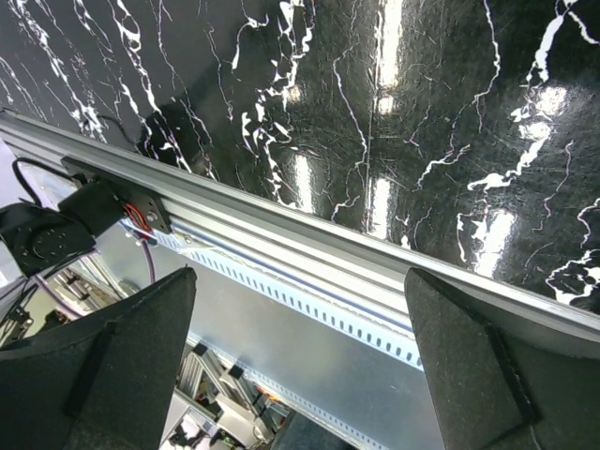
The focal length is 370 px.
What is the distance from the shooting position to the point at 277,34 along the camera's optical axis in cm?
21.7

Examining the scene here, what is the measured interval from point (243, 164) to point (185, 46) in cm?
10.0

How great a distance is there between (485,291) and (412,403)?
25.1 cm

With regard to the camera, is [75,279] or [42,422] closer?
[42,422]

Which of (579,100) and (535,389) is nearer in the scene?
(535,389)

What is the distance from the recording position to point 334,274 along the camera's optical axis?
0.355 m

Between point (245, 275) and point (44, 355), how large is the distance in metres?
0.392

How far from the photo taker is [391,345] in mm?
381

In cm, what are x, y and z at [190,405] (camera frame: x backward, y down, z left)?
(-217.3, 105.2, 67.4)

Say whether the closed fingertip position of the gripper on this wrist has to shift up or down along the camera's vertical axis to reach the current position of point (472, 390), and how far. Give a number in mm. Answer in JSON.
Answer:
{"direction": "down", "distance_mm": 21}

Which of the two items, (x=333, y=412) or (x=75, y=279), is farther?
(x=75, y=279)

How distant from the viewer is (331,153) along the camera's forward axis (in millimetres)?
256

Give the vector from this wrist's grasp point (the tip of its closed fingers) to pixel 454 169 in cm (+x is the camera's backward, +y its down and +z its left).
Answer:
(-6.5, -5.4, -9.0)

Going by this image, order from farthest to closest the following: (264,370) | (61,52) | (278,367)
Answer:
(264,370) > (278,367) > (61,52)

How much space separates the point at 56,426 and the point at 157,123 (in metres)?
0.323

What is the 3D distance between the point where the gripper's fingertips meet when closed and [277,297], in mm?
310

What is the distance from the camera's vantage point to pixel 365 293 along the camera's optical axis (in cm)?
35.0

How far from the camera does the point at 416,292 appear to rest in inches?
5.33

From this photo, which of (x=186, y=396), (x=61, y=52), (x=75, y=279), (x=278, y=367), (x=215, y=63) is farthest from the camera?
(x=186, y=396)

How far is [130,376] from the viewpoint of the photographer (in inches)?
3.77

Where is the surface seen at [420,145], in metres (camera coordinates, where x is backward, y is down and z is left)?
(-0.215, -0.049, -0.069)

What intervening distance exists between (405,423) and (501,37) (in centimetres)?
49.5

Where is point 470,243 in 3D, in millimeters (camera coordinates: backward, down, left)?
(-243, 9, -111)

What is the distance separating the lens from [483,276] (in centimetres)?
25.6

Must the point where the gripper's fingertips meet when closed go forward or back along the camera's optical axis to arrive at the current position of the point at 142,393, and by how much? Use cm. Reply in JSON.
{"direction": "back", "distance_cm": 4.6}

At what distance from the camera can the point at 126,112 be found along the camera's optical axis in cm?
36.4

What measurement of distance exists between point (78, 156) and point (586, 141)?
0.553m
